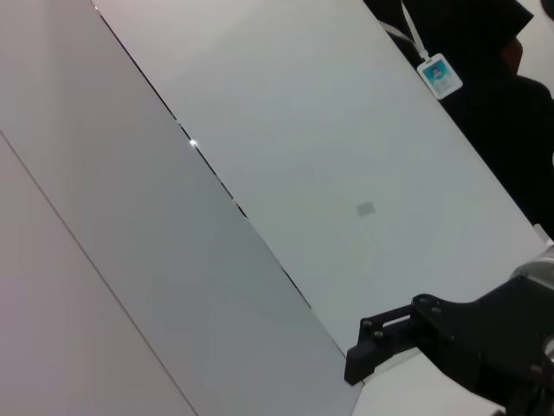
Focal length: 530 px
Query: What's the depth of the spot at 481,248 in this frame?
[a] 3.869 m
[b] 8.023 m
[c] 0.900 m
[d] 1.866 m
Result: c
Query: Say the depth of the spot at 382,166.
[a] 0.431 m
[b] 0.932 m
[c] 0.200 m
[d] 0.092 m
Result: b
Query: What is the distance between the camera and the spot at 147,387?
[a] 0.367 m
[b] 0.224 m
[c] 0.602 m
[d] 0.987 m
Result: c
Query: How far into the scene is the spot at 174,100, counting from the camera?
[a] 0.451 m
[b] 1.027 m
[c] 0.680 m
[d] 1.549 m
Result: b
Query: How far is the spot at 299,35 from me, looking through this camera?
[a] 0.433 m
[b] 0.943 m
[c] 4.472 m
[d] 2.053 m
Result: b
